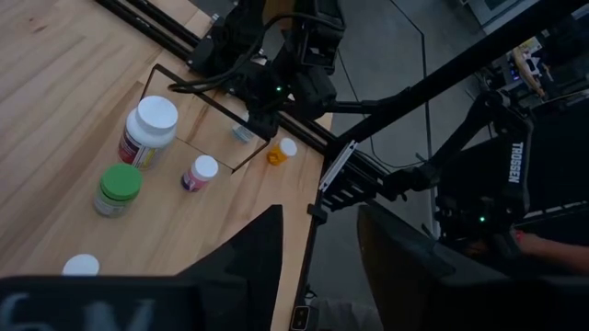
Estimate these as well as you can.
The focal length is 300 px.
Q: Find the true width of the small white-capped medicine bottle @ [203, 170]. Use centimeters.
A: 3.6
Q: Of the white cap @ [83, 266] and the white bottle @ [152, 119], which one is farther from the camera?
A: white bottle
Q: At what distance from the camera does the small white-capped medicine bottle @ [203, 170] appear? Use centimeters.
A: 47.0
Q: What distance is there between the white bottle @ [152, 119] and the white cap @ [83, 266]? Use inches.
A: 7.6
